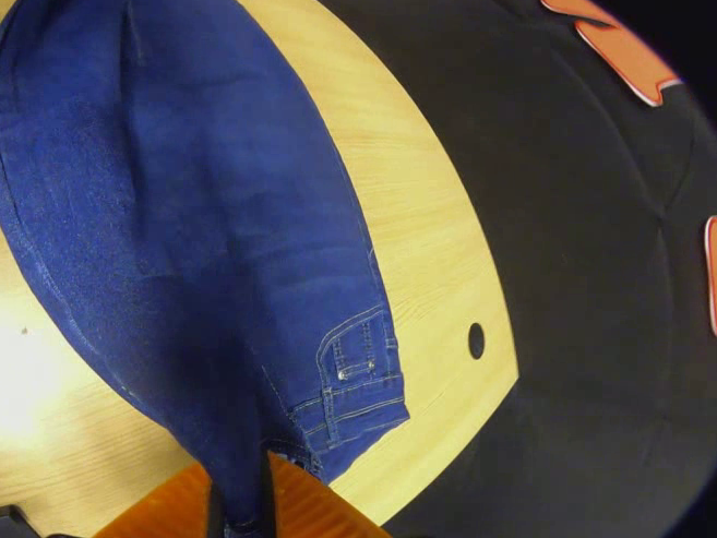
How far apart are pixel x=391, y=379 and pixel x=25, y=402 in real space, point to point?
about 29.4 centimeters

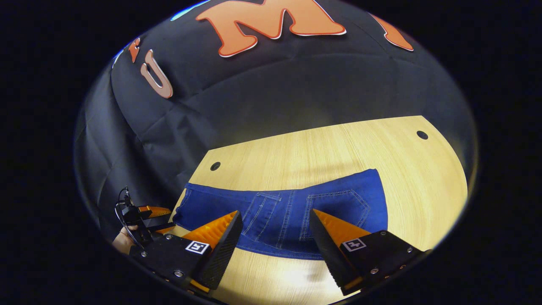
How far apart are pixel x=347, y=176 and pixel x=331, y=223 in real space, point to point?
about 18.8 centimeters

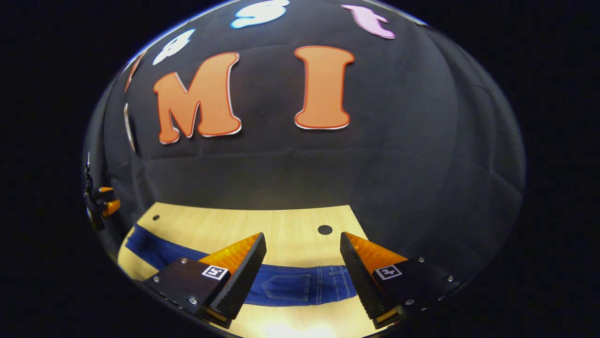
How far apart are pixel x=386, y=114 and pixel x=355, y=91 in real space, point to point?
about 10.5 centimeters

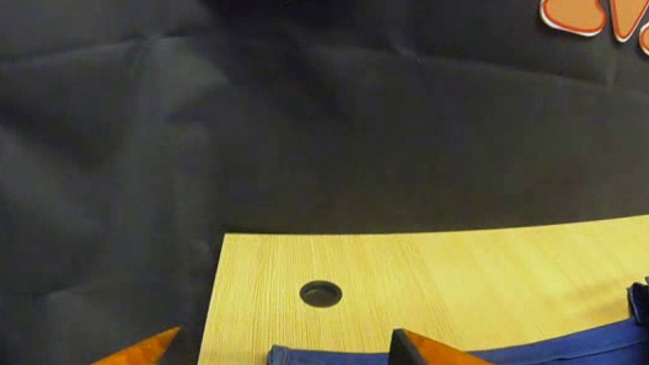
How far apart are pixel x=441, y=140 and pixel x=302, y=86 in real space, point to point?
about 21.7 centimeters

